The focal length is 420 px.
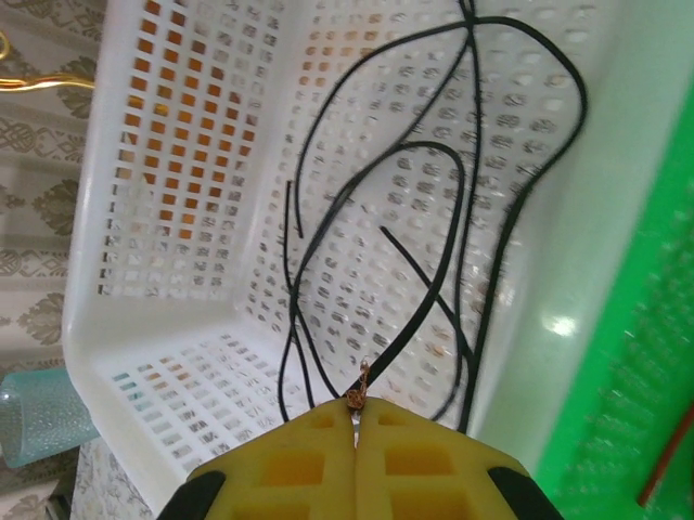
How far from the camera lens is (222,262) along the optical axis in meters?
0.300

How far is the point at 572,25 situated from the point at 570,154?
5.5 centimetres

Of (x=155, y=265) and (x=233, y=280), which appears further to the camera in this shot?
(x=233, y=280)

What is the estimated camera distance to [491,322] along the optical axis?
194 millimetres

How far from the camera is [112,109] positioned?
0.235 meters

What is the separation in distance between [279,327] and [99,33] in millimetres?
436

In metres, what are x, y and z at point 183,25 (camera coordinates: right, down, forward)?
(-0.096, -0.136, 0.243)

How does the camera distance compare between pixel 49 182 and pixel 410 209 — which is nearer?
pixel 410 209

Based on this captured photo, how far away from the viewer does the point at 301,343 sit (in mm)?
271

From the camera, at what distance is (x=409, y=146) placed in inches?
8.81

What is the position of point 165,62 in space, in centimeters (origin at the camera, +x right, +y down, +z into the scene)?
(-10.7, -11.4, 24.3)

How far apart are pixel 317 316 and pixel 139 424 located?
0.366 ft

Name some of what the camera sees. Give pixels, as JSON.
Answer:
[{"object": "black cable", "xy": [441, 275]}]

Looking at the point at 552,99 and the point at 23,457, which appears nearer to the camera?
the point at 552,99

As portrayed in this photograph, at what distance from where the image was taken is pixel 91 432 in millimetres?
385

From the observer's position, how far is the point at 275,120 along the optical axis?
0.947ft

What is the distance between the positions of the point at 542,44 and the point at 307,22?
157 millimetres

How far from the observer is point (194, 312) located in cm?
29.6
